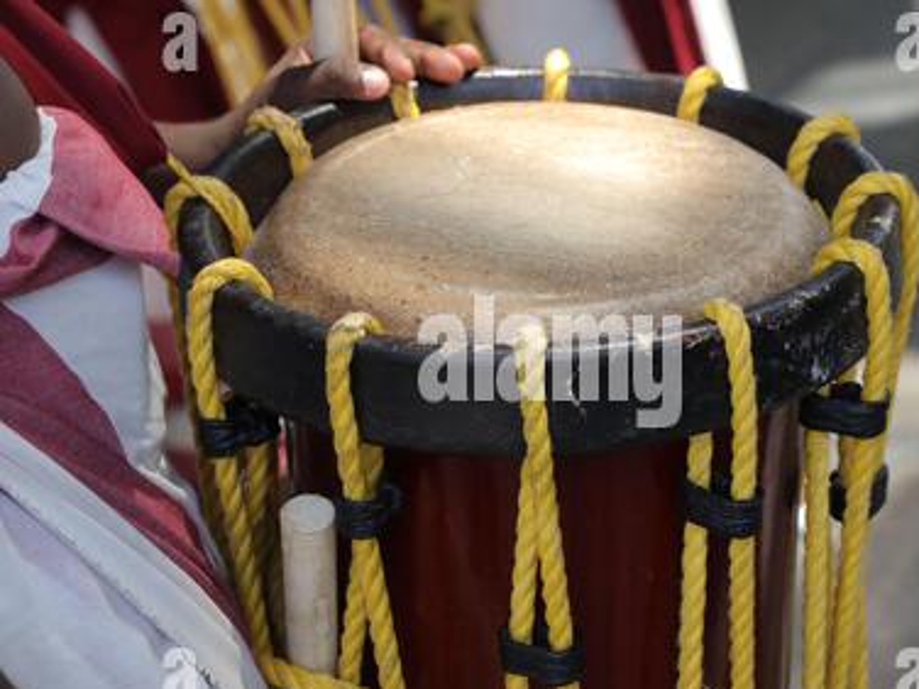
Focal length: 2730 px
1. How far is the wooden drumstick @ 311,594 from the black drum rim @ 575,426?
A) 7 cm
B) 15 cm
B
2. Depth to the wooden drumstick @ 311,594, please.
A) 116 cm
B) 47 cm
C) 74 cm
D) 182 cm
A
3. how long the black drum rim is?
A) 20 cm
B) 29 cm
B
